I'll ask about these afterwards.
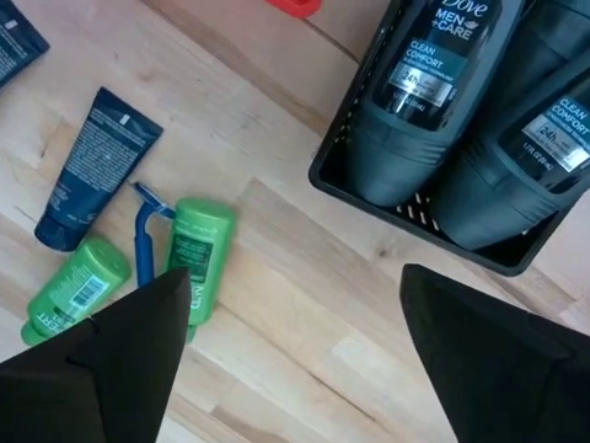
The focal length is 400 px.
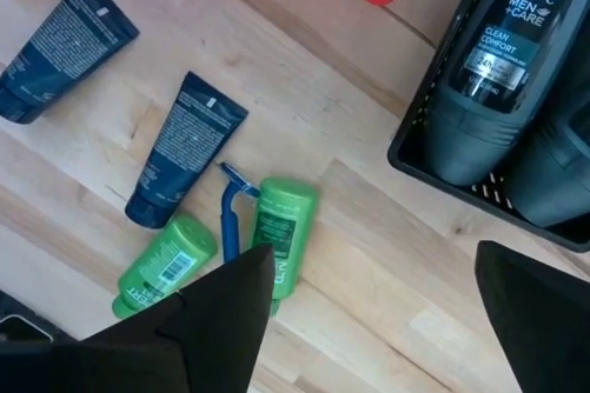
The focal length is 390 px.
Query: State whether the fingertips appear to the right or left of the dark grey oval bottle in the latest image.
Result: left
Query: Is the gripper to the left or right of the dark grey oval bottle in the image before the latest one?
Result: left
